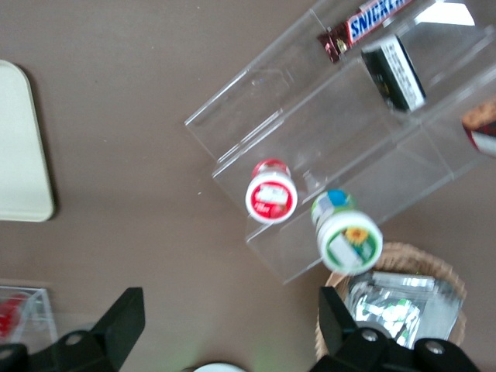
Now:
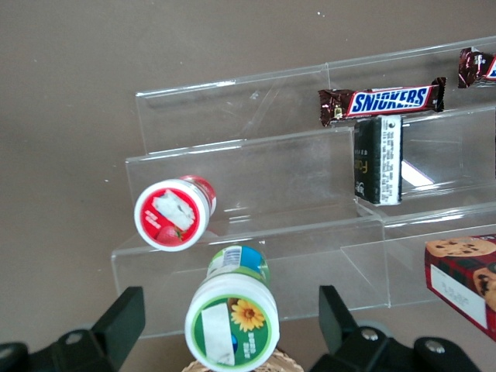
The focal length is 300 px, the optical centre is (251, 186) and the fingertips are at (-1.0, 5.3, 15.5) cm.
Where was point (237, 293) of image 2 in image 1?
[343, 225]
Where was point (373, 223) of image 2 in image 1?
[413, 127]
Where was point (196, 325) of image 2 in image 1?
[329, 254]
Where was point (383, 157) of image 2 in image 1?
[396, 75]
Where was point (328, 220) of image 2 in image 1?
[378, 140]
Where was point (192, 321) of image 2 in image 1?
[326, 253]
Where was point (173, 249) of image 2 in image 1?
[284, 218]
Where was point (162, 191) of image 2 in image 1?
[258, 187]
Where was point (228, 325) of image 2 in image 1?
[348, 245]
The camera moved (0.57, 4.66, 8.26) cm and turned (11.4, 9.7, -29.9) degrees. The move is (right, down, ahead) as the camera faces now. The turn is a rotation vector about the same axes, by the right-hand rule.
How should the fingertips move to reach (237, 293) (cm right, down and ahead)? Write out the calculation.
In image 1: (343, 225)
Lens distortion: small
Corrected for the turn = (343, 225) rotated by (-11.4, -9.7, 29.9) degrees = (248, 313)
Shift in y = 313 - 293 = 20 px
Pixels from centre = 313 - 186 = 127 px
Depth = (focal length · move down - pixels from centre · move ahead) / shift = (300 · 4.66 - 127 · 8.26) / 20 = (1398 - 1049.02) / 20 = 348.98 / 20 = 17.4 cm
Right of the camera = (x - centre x) · depth / focal length = (237 - 251) · 17.4 / 300 = -0.8 cm
Down from the camera = (y - centre y) · depth / focal length = (293 - 186) · 17.4 / 300 = 6.2 cm
Offset = (right, down, depth) - fingertips = (-0.8, 6.2, 17.4) - (-1.0, 5.3, 15.5) = (0.2, 0.9, 1.9) cm
Is that point where the fingertips would close? no
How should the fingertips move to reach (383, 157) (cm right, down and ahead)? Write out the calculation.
In image 1: (396, 75)
Lens distortion: small
Corrected for the turn = (396, 75) rotated by (-11.4, -9.7, 29.9) degrees = (354, 207)
Shift in y = 207 - 157 = 50 px
Pixels from centre = 207 - 186 = 21 px
Depth = (focal length · move down - pixels from centre · move ahead) / shift = (300 · 4.66 - 21 · 8.26) / 50 = (1398 - 173.46) / 50 = 1224.54 / 50 = 24.5 cm
Right of the camera = (x - centre x) · depth / focal length = (383 - 251) · 24.5 / 300 = 10.8 cm
Down from the camera = (y - centre y) · depth / focal length = (157 - 186) · 24.5 / 300 = -2.4 cm
Offset = (right, down, depth) - fingertips = (10.8, -2.4, 24.5) - (-1.0, 5.3, 15.5) = (11.8, -7.7, 9.0) cm
Is that point where the fingertips would close? no
